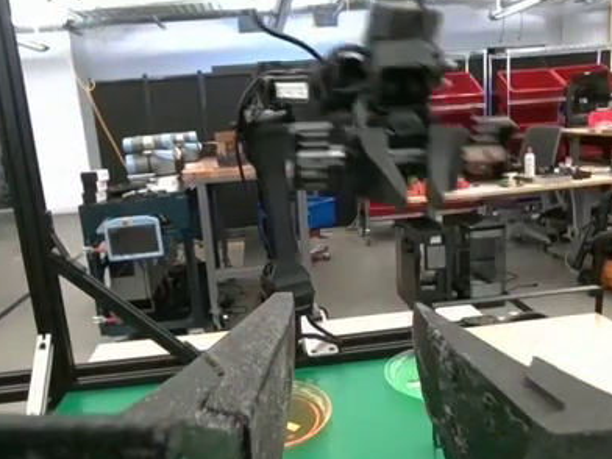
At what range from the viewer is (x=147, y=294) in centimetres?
279.9

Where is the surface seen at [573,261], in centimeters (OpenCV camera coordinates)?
(169.6, 20.3, 321.9)

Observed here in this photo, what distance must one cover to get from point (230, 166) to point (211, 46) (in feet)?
8.255

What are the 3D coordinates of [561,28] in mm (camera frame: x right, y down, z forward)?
(2525, -1988, 4986)

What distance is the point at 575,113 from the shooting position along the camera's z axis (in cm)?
373.8

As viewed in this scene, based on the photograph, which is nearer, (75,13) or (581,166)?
(581,166)

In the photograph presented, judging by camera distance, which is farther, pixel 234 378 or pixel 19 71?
pixel 19 71

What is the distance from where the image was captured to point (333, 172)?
0.431 metres

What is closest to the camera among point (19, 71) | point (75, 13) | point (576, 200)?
point (19, 71)

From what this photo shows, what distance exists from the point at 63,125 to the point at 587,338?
5009 millimetres

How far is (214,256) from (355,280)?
1.123 metres

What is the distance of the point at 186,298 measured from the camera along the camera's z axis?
3.016m

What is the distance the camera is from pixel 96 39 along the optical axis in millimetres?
4768

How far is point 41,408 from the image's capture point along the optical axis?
2.236ft

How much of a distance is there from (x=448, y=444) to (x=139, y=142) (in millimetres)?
2645

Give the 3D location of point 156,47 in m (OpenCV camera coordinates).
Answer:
(-1.450, -1.764, 4.831)

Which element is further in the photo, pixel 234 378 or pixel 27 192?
pixel 27 192

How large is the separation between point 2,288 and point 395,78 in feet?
13.201

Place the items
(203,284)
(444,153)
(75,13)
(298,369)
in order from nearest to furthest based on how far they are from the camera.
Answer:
(444,153), (298,369), (203,284), (75,13)

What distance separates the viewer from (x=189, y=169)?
274.1 cm

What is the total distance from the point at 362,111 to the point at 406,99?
3.8 centimetres

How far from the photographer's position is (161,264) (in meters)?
2.846

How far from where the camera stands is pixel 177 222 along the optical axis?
264.1cm
